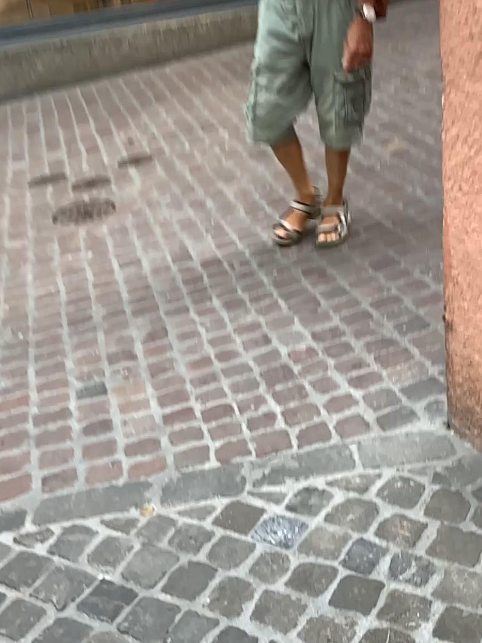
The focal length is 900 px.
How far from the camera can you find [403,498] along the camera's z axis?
1983 millimetres

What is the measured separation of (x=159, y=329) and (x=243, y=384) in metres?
0.57

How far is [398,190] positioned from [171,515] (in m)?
2.17

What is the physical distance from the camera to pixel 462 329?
76.9 inches

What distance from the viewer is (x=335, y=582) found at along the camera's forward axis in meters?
1.79

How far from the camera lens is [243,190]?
4332mm

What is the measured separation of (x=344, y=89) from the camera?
307cm

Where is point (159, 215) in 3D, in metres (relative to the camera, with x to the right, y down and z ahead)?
(-0.38, -0.49, 4.25)

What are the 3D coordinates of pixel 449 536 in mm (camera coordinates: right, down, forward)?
(439, 451, 1848)

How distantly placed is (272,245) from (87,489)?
1584 mm

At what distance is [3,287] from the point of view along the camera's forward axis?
12.4 feet

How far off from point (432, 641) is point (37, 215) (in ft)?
11.8

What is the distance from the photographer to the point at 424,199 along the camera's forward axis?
3.68 m

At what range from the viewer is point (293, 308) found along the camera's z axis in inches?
118

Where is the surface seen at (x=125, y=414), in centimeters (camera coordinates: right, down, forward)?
(-33, 26, 256)

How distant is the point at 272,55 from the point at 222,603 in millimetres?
1959

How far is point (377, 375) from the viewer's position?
8.09ft
